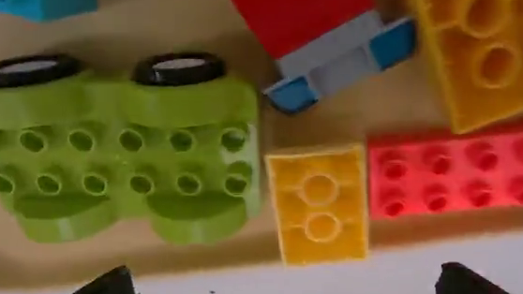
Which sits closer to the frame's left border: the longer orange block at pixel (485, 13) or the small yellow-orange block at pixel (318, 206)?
the small yellow-orange block
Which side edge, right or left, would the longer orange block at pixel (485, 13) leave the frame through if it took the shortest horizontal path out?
right
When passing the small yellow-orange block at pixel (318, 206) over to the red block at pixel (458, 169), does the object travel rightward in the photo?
yes
